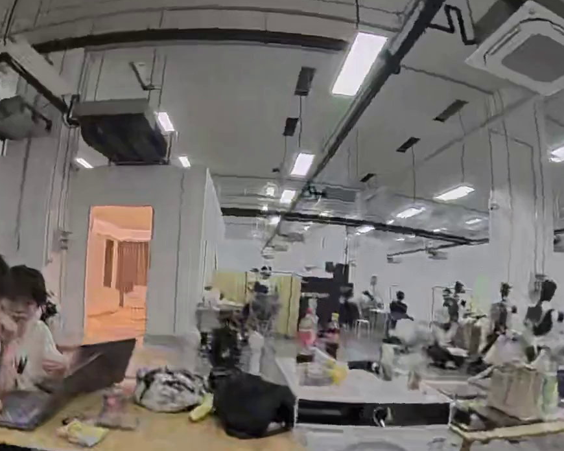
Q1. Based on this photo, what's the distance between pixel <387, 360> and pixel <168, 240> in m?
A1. 5.05

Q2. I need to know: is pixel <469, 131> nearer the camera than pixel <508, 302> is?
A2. no

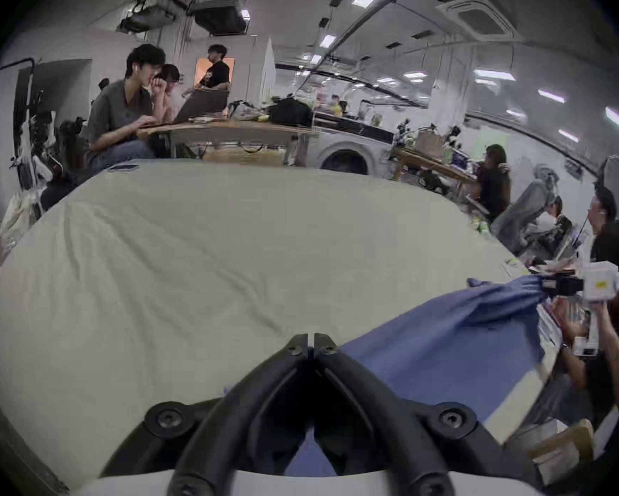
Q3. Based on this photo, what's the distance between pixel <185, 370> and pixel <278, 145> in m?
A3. 1.23

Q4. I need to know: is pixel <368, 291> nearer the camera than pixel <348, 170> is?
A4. yes

